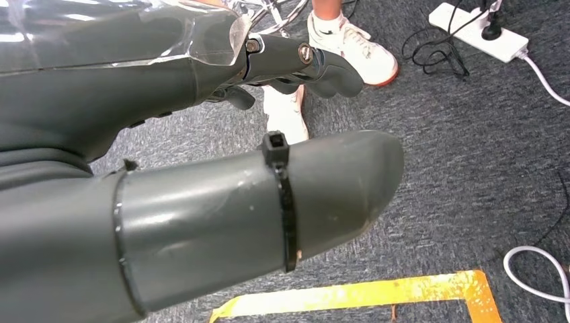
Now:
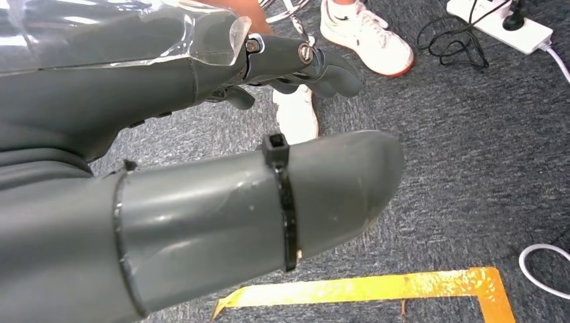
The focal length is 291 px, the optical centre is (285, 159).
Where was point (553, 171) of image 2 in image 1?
[534, 175]
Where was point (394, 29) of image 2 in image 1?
[380, 40]
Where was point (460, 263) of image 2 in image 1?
[448, 267]
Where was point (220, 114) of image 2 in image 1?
[213, 126]
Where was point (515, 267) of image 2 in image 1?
[501, 269]
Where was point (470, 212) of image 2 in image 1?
[456, 217]
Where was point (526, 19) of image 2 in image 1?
[503, 29]
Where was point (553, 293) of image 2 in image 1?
[537, 294]
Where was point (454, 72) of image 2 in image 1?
[437, 80]
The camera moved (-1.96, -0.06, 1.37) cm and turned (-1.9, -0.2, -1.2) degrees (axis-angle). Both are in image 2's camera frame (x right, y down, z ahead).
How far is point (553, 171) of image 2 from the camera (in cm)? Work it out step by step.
Match in image 1: (534, 175)
Lens distortion: small
Without the rotation = (534, 175) rotated by (1.9, 0.2, 1.2) degrees = (535, 171)
Disparity in x = 535 - 553 = -18 px
Pixels from centre = 535 - 285 = 250 px
Depth = (focal length * move right - pixels from centre * move ahead) / disparity = (291 * (-1.96) - 250 * 1.37) / (-18) = (-570.36 - 342.5) / (-18) = -912.86 / (-18) = 50.7 cm
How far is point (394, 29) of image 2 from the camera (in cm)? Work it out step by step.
Match in image 1: (380, 40)
Lens distortion: small
Without the rotation = (380, 40) rotated by (1.9, 0.2, 1.2) degrees = (385, 31)
Disparity in x = 385 - 394 = -9 px, too small to triangulate
Depth: about 73.7 cm
